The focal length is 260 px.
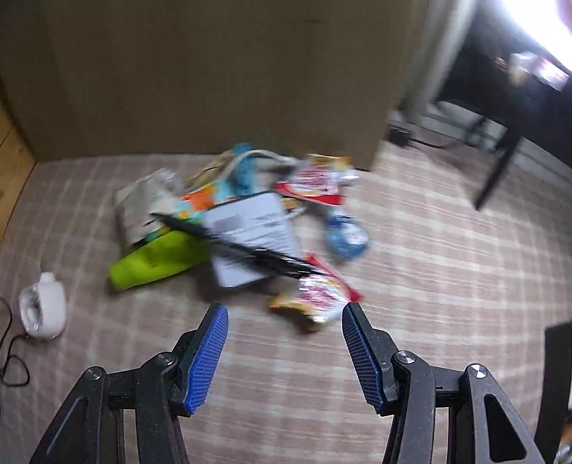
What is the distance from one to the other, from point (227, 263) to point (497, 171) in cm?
27.7

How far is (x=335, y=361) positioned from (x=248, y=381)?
7.0cm

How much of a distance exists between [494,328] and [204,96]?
35.4cm

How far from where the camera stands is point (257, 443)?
0.149 m

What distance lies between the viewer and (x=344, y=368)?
0.581 ft

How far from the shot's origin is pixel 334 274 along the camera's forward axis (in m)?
0.208

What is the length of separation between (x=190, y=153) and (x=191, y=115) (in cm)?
4.8

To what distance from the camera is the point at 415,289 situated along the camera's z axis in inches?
8.02

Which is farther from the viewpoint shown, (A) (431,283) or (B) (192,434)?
(A) (431,283)

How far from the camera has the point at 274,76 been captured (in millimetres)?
175

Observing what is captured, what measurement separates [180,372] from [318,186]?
192 millimetres

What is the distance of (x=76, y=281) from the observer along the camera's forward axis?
0.643 ft

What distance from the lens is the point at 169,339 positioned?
0.598 ft

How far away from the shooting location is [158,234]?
0.203 metres

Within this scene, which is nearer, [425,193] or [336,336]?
[336,336]

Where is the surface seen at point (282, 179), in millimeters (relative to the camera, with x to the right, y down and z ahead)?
(-3, -49, 236)

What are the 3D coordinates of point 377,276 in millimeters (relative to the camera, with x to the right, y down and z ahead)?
(78, 38, 209)

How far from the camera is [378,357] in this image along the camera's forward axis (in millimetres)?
71

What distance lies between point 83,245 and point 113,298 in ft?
0.260

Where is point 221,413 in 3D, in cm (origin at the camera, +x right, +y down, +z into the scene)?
(-5.1, 14.1, 16.0)
